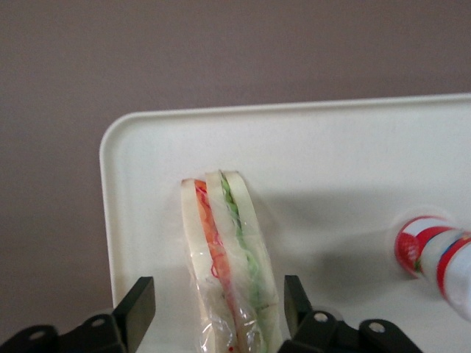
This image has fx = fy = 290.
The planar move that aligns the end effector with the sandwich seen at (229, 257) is 0.7 cm to the right and 0.3 cm up.
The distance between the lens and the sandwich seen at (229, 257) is 17.5 cm.
